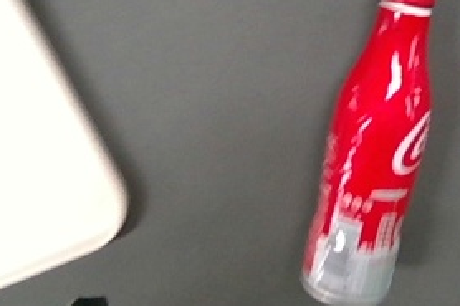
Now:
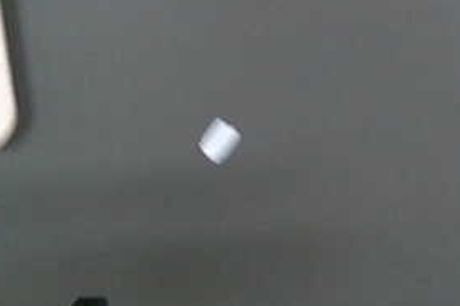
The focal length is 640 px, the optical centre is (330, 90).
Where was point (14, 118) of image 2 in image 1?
[124, 194]
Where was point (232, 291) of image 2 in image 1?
out of view
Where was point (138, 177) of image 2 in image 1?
[301, 218]
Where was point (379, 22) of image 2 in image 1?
out of view
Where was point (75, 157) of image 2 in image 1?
[217, 219]
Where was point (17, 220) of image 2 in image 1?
out of view
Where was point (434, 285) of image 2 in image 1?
out of view
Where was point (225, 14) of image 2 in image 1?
out of view
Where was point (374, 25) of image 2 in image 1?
out of view
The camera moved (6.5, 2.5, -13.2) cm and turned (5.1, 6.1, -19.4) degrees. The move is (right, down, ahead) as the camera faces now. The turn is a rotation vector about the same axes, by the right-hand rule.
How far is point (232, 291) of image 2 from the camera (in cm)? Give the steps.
Match in image 1: out of view, so can't triangulate
Depth by eye ≈ 52.1 cm
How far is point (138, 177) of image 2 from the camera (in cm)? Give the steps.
Match in image 1: (301, 218)
Lens distortion: small
Corrected for the turn = (301, 218) rotated by (-5.1, -6.1, 19.4) degrees = (180, 250)
Disparity in y = 250 − 177 = 73 px
Pixels from centre = 250 − 90 = 160 px
Depth = (focal length × move down − pixels from centre × move ahead) / disparity = (640 × 2.5 − 160 × (-13.2)) / 73 = (1600 − (-2112)) / 73 = 3712 / 73 = 50.8 cm
